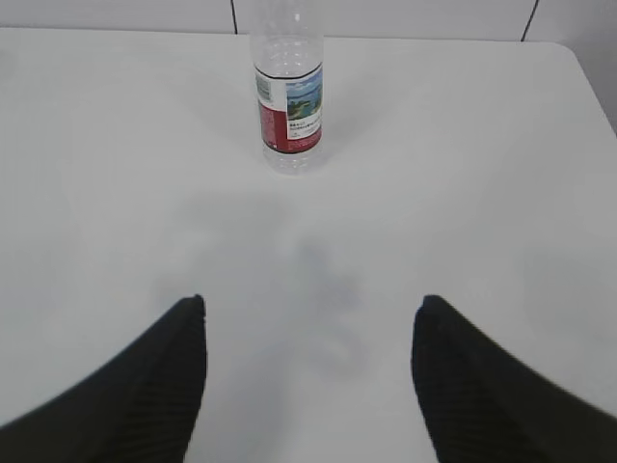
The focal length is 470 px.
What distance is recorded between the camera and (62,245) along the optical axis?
0.446m

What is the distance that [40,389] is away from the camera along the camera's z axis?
363 mm

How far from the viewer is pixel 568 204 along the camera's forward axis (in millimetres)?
475

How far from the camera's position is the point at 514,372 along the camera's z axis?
82mm

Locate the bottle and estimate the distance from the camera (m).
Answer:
(287, 88), 0.411 m

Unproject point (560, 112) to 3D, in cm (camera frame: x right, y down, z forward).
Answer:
(29.5, -12.0, 56.3)

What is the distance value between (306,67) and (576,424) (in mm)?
371

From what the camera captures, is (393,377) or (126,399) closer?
(126,399)

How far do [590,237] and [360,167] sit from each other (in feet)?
0.756

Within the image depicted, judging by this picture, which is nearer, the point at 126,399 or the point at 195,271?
the point at 126,399

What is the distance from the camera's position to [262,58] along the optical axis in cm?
40.2

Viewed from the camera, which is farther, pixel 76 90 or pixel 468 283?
pixel 76 90

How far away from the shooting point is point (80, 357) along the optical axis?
37.9 cm

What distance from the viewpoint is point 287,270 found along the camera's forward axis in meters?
0.429

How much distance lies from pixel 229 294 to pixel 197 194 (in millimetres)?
126

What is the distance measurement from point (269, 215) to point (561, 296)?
0.273m

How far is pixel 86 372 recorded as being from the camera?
1.218ft

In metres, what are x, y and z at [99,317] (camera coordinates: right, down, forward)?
(-0.177, 0.087, 0.400)
